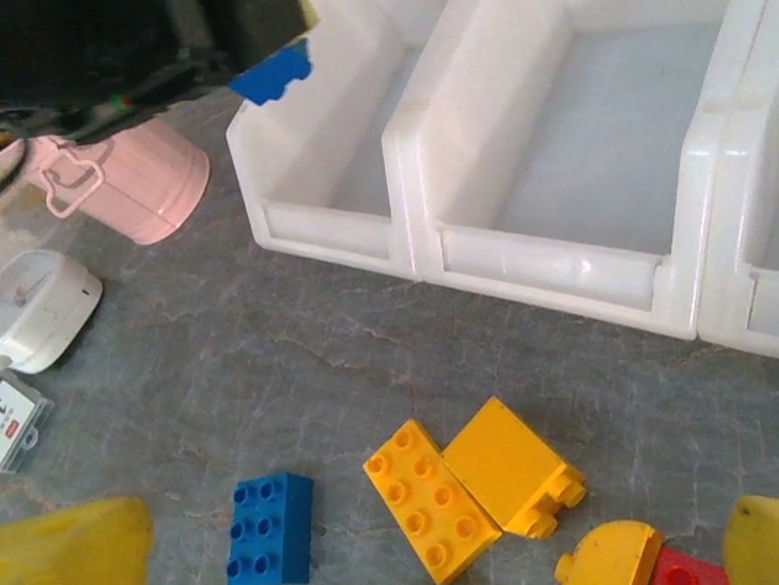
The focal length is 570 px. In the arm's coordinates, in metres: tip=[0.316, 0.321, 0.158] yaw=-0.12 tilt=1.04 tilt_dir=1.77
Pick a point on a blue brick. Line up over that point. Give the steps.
Blue brick: pixel (272, 527)
Spot straight below the gripper: (604, 571)
Gap right in the image ≈ -0.146 m
Gap up in the image ≈ 0.024 m
Image right, in the arm's axes = (cos(yaw), sin(yaw)) = (cos(-0.12), sin(-0.12)) = (0.993, -0.120)
Image up, in the arm's axes = (-sin(yaw), cos(yaw)) = (0.120, 0.993)
Move = gap right × image right + gap up × image up = -0.146 × (0.993, -0.120) + 0.024 × (0.120, 0.993) = (-0.142, 0.041) m
Target = tip + move = (0.316, 0.321) + (-0.142, 0.041) = (0.174, 0.362) m
Length of the move = √((-0.142)² + 0.041²) = 0.148 m
Lined up before moving (within 0.02 m)? 0.148 ≥ 0.02, so no
